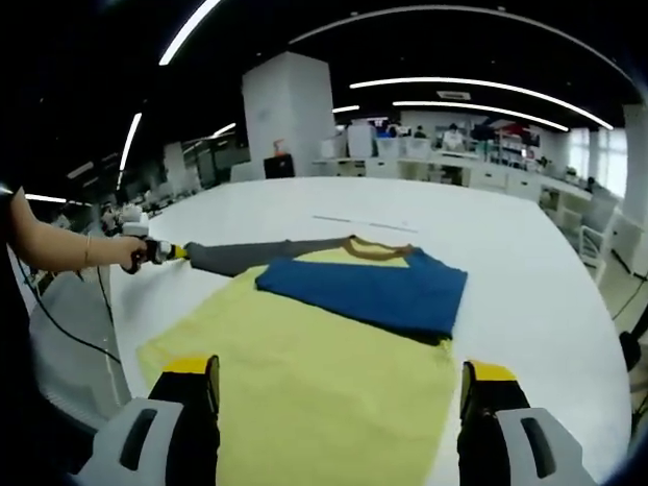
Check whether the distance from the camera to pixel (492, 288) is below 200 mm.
no

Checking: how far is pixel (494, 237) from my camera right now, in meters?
approx. 0.393 m

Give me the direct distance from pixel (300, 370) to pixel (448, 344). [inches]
approx. 6.1 in

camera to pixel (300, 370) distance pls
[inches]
approx. 7.6 in

